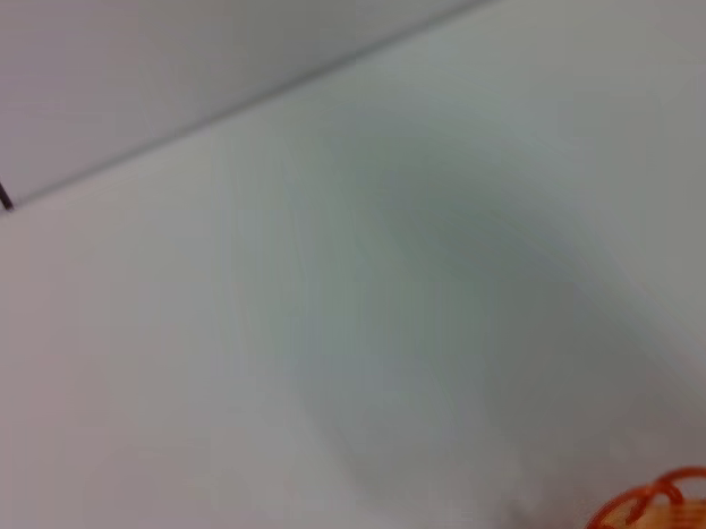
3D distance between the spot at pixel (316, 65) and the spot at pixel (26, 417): 223 mm
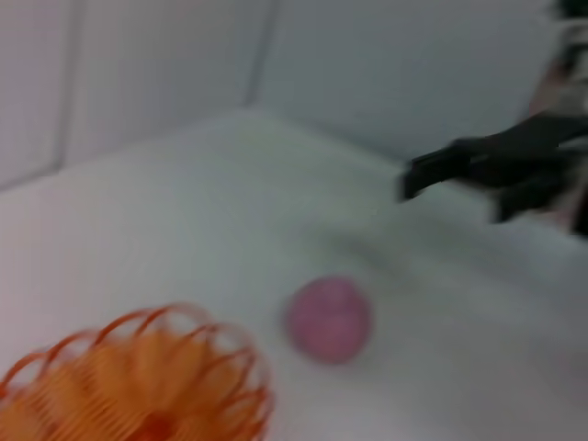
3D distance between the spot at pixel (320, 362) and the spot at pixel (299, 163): 372 mm
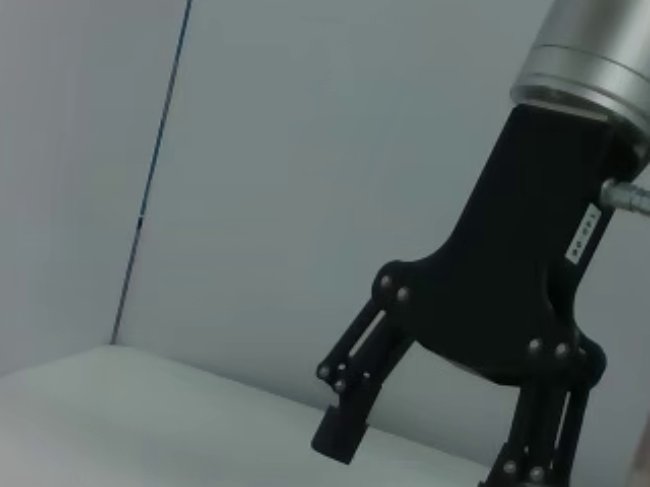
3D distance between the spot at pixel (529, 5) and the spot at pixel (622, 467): 316 mm
